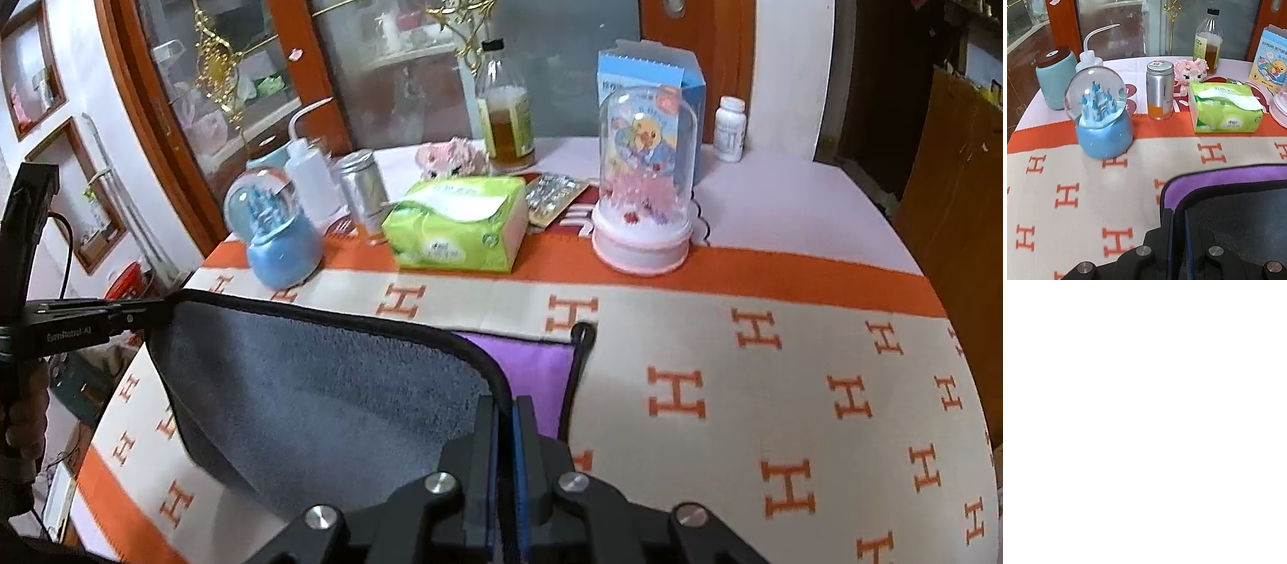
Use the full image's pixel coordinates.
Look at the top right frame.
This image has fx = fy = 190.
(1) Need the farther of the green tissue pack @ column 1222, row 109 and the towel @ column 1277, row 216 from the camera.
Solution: green tissue pack
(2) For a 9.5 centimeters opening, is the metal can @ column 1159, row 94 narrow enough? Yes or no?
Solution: yes
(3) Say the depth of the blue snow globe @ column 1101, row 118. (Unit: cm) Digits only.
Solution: 26.9
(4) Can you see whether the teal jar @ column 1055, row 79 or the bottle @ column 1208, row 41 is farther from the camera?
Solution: bottle
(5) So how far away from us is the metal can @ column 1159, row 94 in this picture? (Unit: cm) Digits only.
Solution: 33.3
